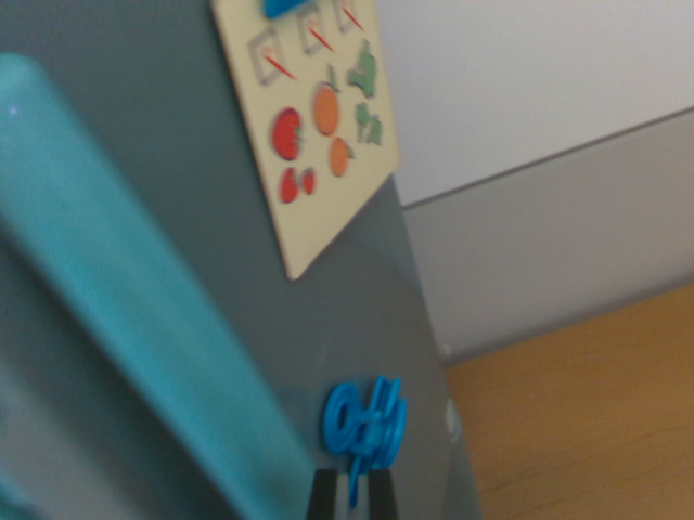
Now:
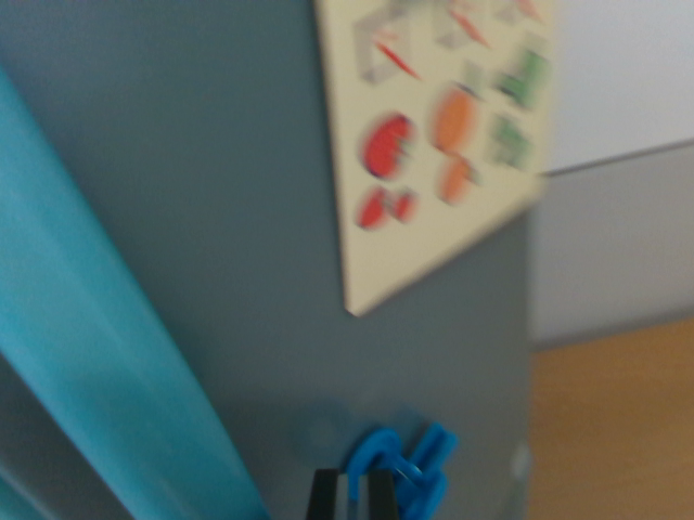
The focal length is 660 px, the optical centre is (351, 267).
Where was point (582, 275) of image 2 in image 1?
[535, 276]
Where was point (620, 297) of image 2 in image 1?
[575, 293]
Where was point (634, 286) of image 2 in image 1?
[586, 282]
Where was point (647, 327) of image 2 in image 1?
[607, 320]
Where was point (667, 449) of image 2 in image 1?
[629, 426]
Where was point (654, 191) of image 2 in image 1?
[582, 192]
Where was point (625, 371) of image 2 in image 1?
[588, 361]
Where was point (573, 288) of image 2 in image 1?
[529, 289]
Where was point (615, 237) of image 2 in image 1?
[557, 238]
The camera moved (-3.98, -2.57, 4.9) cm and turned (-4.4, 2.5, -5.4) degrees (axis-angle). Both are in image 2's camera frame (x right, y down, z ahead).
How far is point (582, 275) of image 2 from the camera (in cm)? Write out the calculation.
Same point in image 1: (535, 276)
Lens distortion: small
Without the rotation = (535, 276) rotated by (4.4, -2.5, 5.4) degrees = (505, 241)
Disparity in x = 505 - 582 = -77 px
Pixels from centre = 505 - 351 = 154 px
Depth = (focal length * move right - pixels from centre * move ahead) / disparity = (660 * (-3.98) - 154 * 4.9) / (-77) = (-2626.8 - 754.6) / (-77) = -3381.4 / (-77) = 43.9 cm
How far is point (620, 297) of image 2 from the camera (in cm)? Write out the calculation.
Same point in image 1: (575, 293)
Lens distortion: small
Without the rotation = (575, 293) rotated by (4.4, -2.5, 5.4) degrees = (542, 262)
Disparity in x = 542 - 620 = -78 px
Pixels from centre = 542 - 351 = 191 px
Depth = (focal length * move right - pixels from centre * move ahead) / disparity = (660 * (-3.98) - 191 * 4.9) / (-78) = (-2626.8 - 935.9) / (-78) = -3562.7 / (-78) = 45.7 cm
